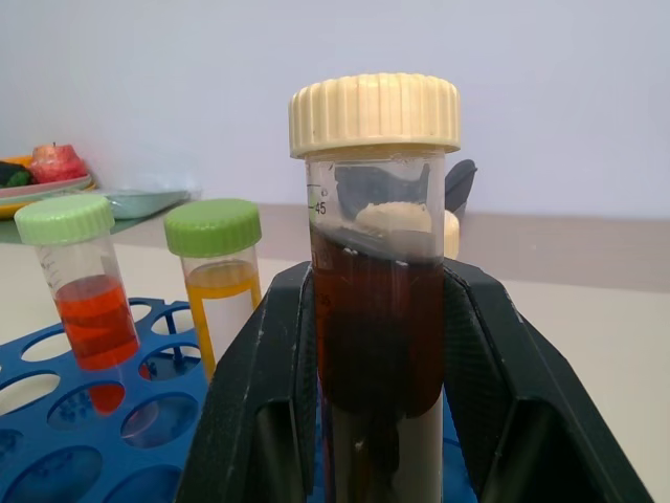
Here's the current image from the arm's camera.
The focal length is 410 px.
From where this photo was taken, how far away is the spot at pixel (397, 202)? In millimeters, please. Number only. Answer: 73
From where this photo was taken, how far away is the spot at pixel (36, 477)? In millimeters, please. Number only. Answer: 138
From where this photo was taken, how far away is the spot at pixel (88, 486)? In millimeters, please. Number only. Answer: 132
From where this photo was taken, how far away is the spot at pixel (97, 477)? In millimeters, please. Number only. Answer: 133
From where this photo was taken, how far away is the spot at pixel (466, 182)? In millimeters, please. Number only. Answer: 429
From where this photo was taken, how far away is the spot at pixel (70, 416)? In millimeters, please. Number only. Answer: 167
